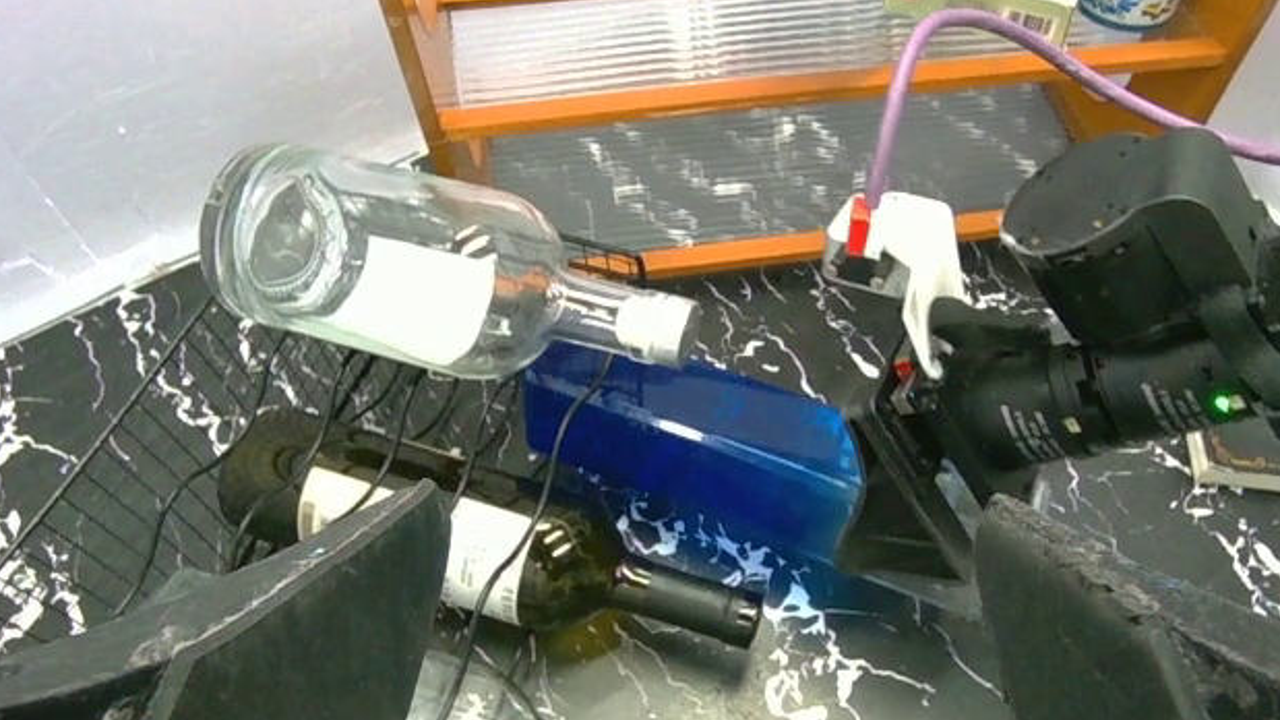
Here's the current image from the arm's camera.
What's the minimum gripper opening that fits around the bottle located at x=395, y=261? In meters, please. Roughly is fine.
0.09 meters
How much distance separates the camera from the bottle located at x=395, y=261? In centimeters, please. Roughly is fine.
43 centimeters
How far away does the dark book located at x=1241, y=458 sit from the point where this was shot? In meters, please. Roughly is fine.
0.55 meters
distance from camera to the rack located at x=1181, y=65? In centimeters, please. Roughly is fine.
54 centimeters
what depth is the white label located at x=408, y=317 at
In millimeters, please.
425 millimeters
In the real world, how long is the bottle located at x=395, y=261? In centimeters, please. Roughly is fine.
24 centimeters
